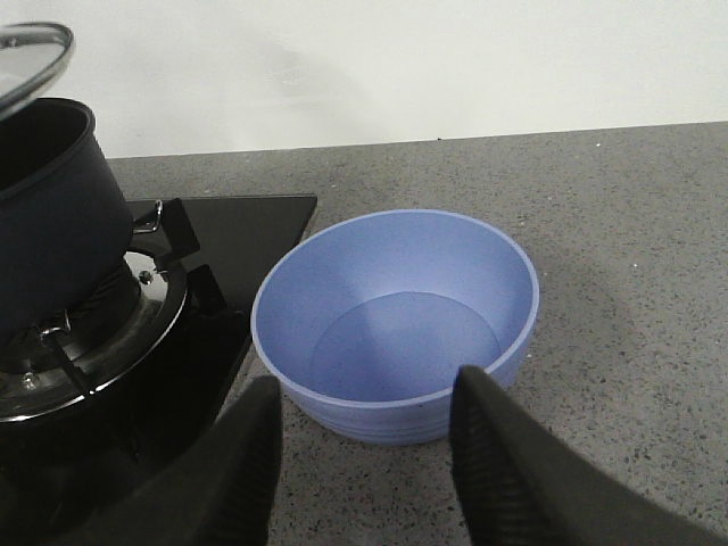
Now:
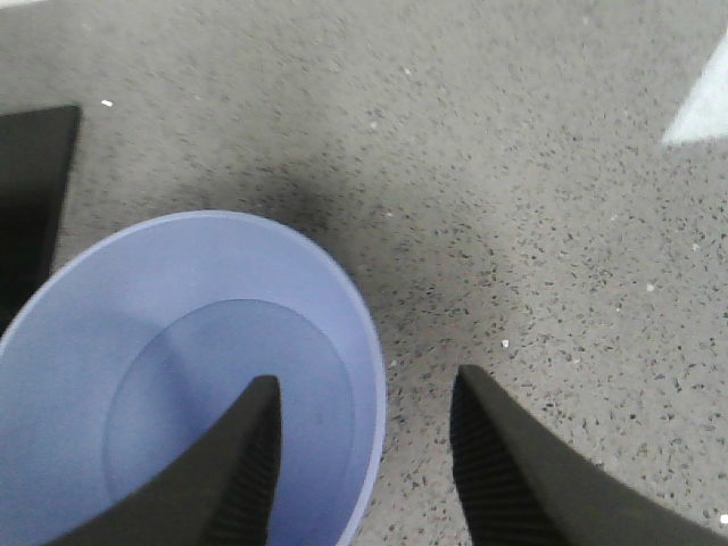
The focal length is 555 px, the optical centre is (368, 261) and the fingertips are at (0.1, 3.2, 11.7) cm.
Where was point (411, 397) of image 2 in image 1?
[543, 376]
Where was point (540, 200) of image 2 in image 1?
[652, 274]
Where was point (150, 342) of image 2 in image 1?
[353, 309]
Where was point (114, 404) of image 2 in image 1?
[322, 338]
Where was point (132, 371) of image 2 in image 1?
[337, 323]
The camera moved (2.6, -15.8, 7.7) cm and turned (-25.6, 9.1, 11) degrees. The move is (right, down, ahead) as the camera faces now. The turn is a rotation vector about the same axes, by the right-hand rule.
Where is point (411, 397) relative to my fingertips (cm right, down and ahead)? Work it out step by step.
In image 1: (543, 376)
Lens distortion: small
With the camera's turn undone = (543, 376) rotated by (25.6, -9.1, -11) degrees = (446, 98)
Shift in y = 98 − 397 = -299 px
Pixels from centre = 98 − 261 = -163 px
Depth = (focal length × move down − pixels from centre × move ahead) / shift = (555 × (-15.8) − (-163) × 7.7) / (-299) = (-8769 − (-1255.1)) / (-299) = -7513.9 / (-299) = 25.1 cm
Right of the camera = (x − centre x) × depth / focal length = (411 − 368) × 25.1 / 555 = 1.9 cm
Down from the camera = (y − centre y) × depth / focal length = (397 − 261) × 25.1 / 555 = 6.2 cm
Offset = (right, down, depth) − fingertips = (1.9, 6.2, 25.1) − (0.1, 3.2, 11.7) = (1.8, 3.0, 13.4) cm
Is that point where the fingertips would close? no
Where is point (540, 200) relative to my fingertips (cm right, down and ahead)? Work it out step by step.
In image 1: (652, 274)
Lens distortion: small
With the camera's turn undone = (652, 274) rotated by (25.6, -9.1, -11) degrees = (545, -31)
Shift in y = -31 − 200 = -231 px
Pixels from centre = -31 − 261 = -292 px
Depth = (focal length × move down − pixels from centre × move ahead) / shift = (555 × (-15.8) − (-292) × 7.7) / (-231) = (-8769 − (-2248.4)) / (-231) = -6520.6 / (-231) = 28.2 cm
Right of the camera = (x − centre x) × depth / focal length = (540 − 368) × 28.2 / 555 = 8.7 cm
Down from the camera = (y − centre y) × depth / focal length = (200 − 261) × 28.2 / 555 = -3.1 cm
Offset = (right, down, depth) − fingertips = (8.7, -3.1, 28.2) − (0.1, 3.2, 11.7) = (8.6, -6.3, 16.5) cm
Is that point where the fingertips would close? no
